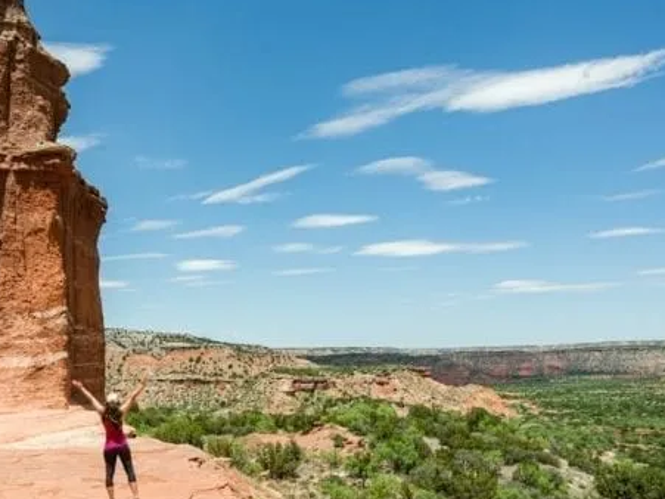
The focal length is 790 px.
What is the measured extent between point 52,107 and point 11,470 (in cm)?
1035

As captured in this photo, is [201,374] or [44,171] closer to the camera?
[44,171]

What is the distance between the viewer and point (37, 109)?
16.2m

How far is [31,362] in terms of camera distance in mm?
14272

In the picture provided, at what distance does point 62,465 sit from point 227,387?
193 feet

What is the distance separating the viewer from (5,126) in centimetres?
1597

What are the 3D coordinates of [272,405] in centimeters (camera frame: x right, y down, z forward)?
(-472, 1160, 5926)

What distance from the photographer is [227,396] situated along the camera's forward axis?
6447 centimetres

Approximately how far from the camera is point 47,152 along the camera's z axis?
14944mm

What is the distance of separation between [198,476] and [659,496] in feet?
93.3

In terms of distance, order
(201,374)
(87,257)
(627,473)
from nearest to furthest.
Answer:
(87,257)
(627,473)
(201,374)

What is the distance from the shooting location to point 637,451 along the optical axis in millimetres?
60968

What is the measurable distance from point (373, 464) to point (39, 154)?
22251mm

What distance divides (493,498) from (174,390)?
42.7 meters

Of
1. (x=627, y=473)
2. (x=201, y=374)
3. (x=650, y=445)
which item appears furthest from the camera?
(x=201, y=374)

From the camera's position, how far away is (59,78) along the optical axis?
700 inches

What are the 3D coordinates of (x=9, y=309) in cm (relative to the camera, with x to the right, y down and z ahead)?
(-619, 115, 1440)

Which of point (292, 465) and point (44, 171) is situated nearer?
point (44, 171)

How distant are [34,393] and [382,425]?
29966 millimetres

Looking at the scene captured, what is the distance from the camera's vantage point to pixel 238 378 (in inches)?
2908

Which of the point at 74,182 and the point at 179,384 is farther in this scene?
the point at 179,384

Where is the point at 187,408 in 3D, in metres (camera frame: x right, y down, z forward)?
(-11.20, 12.15, 59.81)

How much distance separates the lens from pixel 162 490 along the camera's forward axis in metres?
9.58
